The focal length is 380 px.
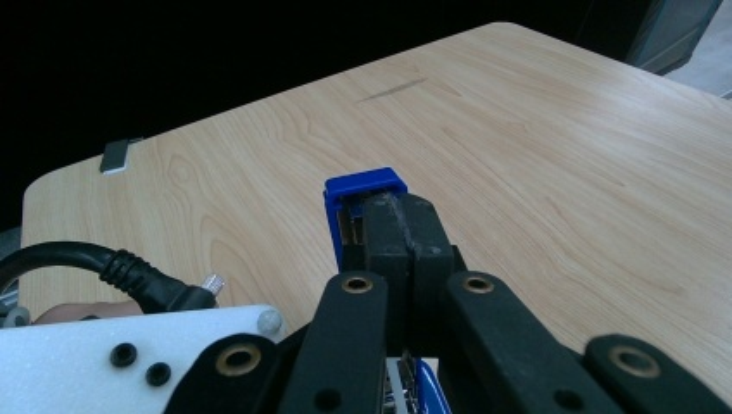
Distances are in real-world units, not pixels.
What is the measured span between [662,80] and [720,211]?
19.7cm

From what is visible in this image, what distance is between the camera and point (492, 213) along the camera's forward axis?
0.904 ft

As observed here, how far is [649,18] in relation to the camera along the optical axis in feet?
3.87

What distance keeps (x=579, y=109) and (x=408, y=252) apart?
0.36 meters

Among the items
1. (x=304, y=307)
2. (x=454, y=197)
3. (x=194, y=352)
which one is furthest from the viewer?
(x=454, y=197)

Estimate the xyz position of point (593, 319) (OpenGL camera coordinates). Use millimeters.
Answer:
(130, -65, -213)

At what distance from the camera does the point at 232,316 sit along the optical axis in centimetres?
6.9

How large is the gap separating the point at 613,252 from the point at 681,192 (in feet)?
0.30

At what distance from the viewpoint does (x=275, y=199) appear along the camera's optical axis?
299mm

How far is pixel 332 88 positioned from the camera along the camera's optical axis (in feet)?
1.38

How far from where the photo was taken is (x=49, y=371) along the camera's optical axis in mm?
62

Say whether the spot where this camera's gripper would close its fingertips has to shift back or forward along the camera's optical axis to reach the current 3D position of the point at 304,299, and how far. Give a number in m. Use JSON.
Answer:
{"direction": "forward", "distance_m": 0.122}

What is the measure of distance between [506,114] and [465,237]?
0.545 feet

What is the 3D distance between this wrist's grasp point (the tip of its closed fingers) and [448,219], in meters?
0.17

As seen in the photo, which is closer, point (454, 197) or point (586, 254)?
point (586, 254)

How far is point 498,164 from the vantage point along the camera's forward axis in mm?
312

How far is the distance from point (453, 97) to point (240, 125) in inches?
8.68

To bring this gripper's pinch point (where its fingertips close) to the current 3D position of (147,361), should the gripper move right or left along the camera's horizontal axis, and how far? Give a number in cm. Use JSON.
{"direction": "left", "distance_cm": 4.9}

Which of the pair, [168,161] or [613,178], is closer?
[613,178]

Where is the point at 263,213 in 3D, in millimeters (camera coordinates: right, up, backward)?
(-79, -5, -290)

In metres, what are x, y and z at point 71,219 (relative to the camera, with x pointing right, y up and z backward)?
(-0.233, -0.011, -0.296)

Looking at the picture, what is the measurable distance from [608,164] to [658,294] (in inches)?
4.83

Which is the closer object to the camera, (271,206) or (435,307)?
(435,307)

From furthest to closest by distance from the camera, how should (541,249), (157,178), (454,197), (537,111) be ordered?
(537,111), (157,178), (454,197), (541,249)

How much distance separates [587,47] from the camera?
1.23m

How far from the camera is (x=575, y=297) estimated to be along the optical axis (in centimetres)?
22.4

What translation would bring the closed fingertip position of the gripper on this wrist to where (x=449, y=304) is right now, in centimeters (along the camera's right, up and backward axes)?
(0.7, -1.1, 4.4)
